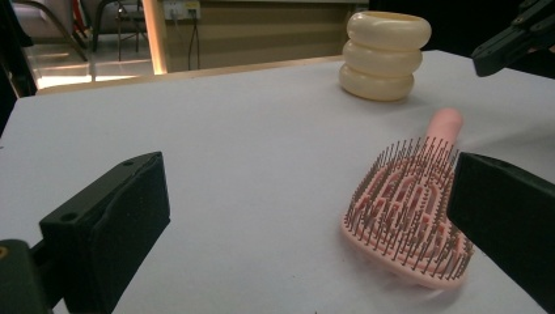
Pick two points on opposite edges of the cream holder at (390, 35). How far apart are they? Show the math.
Physical size ≈ 9.9 cm
Edge pixels: (343, 49), (420, 62)
Apparent size = sqrt((420 - 343)^2 + (62 - 49)^2) = 78 px
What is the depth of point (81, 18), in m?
3.06
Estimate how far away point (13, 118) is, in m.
0.30
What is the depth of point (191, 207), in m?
0.20
